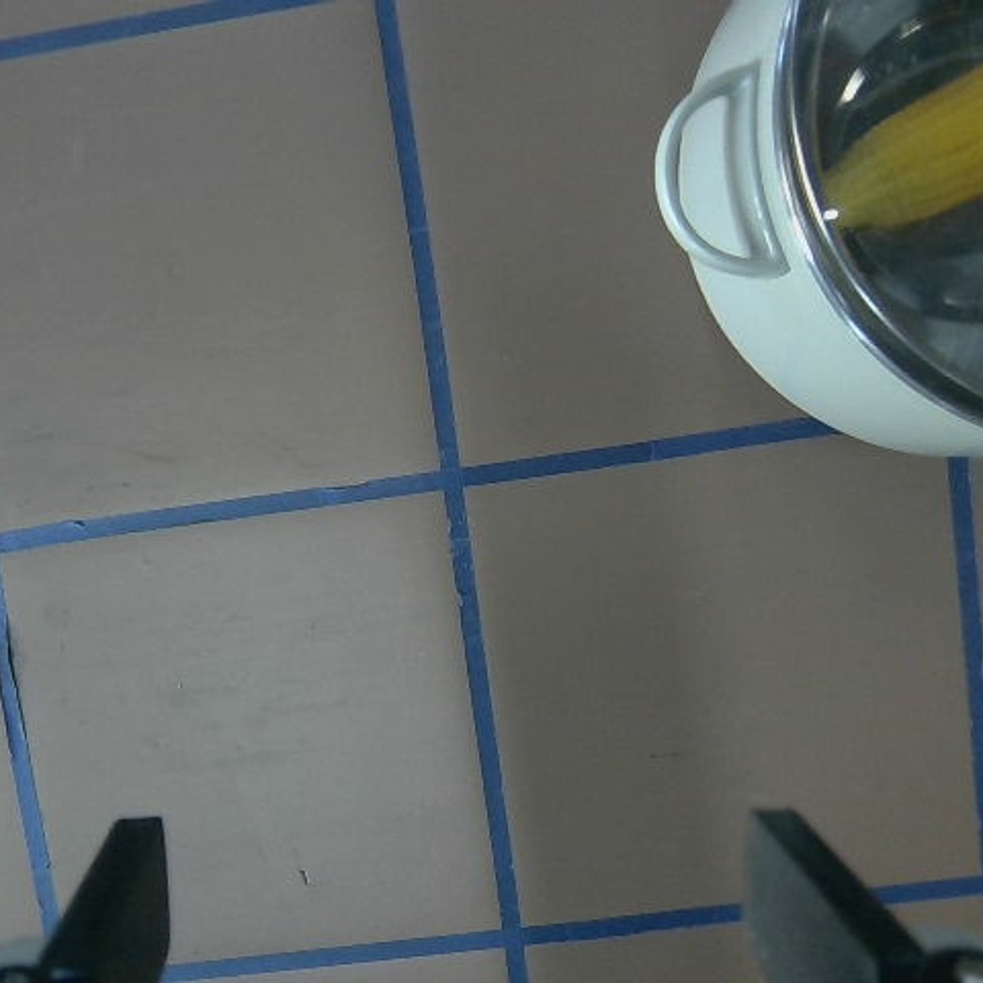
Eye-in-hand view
Operator: Determine the displacement, expressed in the gripper frame, that brings the fingertips to the corn located at x=945, y=152.
Robot: It's 20.3 centimeters to the right, 16.5 centimeters up and 21.2 centimeters forward.
Operator: Test item: indicate whether the lid located at x=898, y=111 is located left or right of the gripper.
Robot: Hmm, right.
Operator: What's the depth to the lid located at x=898, y=111?
Robot: Close to 37.1 centimeters.
